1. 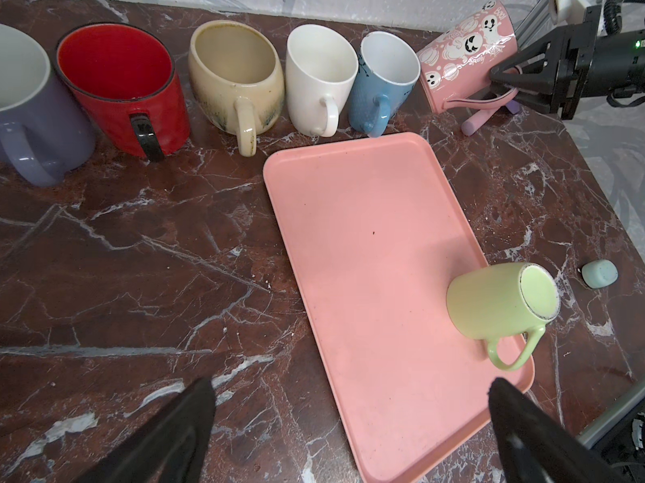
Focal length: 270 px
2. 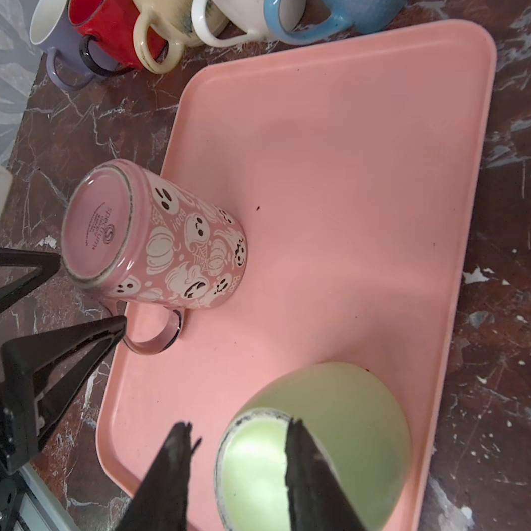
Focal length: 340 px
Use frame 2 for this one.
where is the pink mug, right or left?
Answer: left
